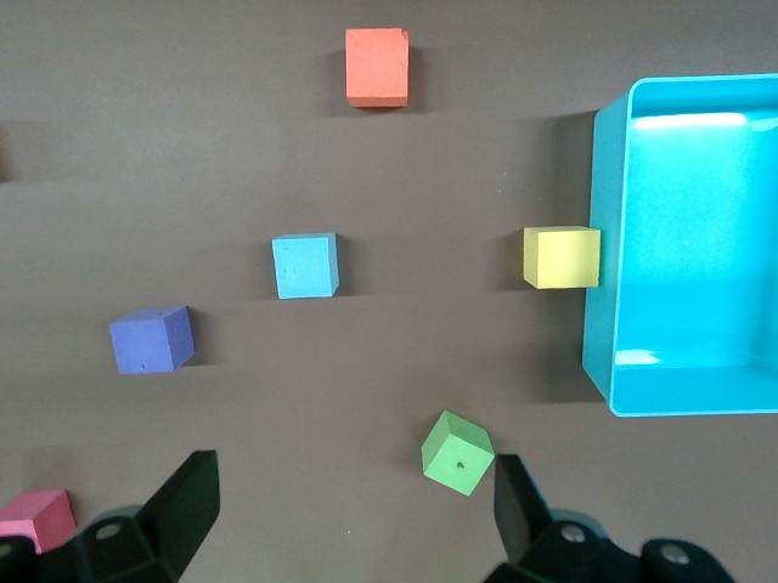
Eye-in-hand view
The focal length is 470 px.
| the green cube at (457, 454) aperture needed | 7.8 centimetres. |
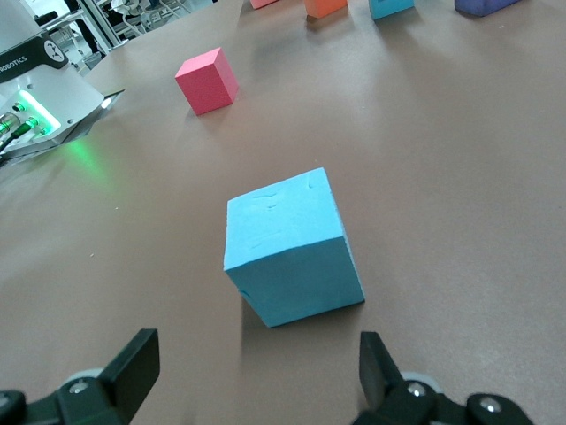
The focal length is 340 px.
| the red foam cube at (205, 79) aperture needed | 7.7 centimetres. |
